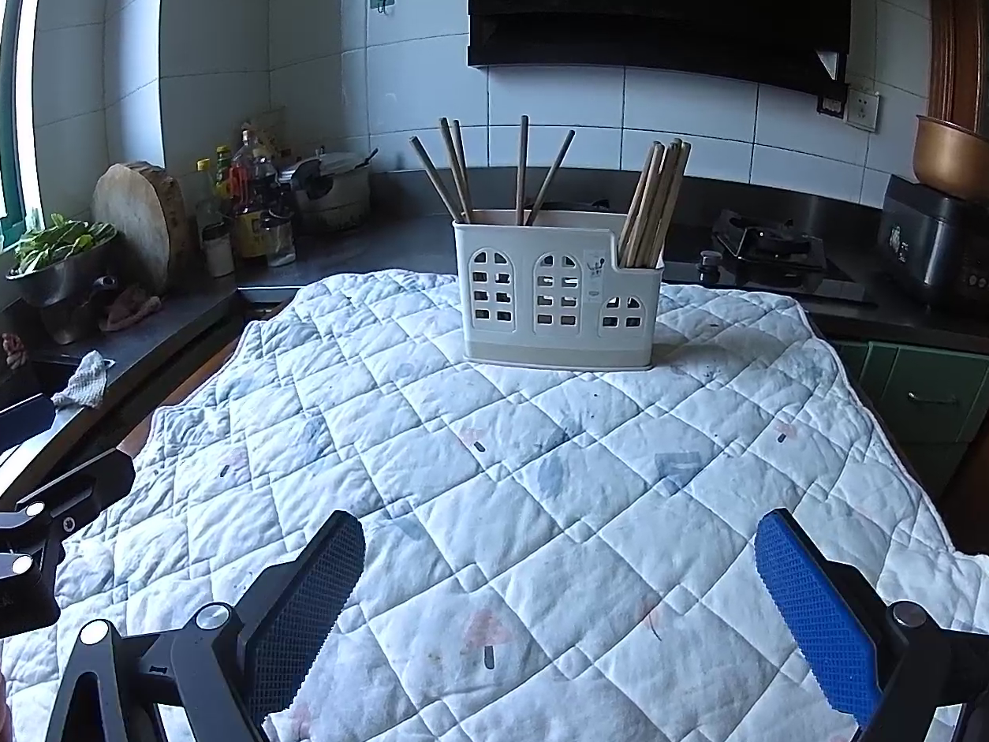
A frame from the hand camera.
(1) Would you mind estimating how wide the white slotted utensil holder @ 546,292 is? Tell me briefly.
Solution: About 187 millimetres across.
